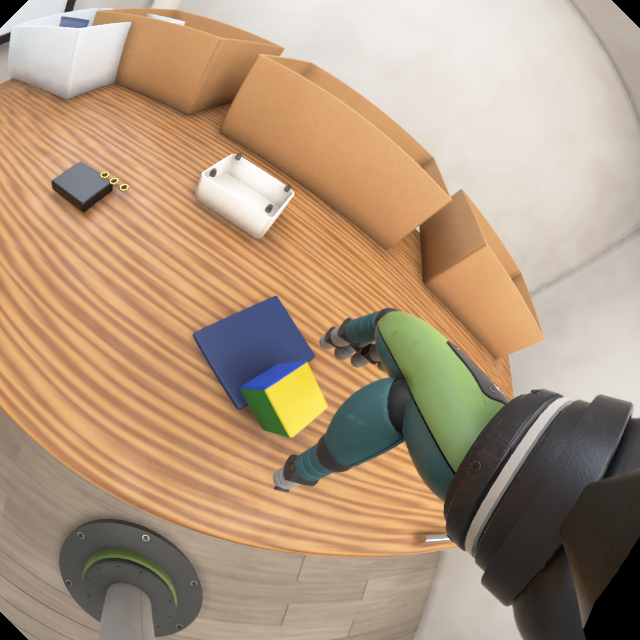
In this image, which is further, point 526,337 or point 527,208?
point 527,208

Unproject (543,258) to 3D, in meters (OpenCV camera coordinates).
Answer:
(1.720, -0.473, 1.450)

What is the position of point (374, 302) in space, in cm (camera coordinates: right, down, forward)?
(10.1, -3.3, 47.8)

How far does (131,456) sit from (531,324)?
92.7cm

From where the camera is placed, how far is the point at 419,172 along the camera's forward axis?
418 millimetres

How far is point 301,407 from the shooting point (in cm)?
24.2

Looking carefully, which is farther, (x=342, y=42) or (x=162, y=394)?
(x=342, y=42)

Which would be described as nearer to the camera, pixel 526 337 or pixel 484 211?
pixel 526 337

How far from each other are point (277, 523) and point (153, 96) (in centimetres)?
83.2

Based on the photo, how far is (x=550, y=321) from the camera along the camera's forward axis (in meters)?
1.45

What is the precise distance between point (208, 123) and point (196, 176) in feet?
0.72

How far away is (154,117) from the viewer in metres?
0.35

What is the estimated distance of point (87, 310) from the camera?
20.2 centimetres

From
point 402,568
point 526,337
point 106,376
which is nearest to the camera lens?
point 106,376

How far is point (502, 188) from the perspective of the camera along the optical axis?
122.5cm

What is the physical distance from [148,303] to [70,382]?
126mm

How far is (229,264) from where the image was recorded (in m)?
0.33

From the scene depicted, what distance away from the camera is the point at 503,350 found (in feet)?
2.38

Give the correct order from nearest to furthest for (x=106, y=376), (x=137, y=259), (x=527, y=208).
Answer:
(x=106, y=376) → (x=137, y=259) → (x=527, y=208)

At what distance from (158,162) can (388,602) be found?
81.15 inches

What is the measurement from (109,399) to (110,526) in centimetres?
80.9

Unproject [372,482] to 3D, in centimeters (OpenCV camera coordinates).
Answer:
(7.5, 23.2, 31.7)

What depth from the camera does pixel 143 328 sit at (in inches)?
9.32
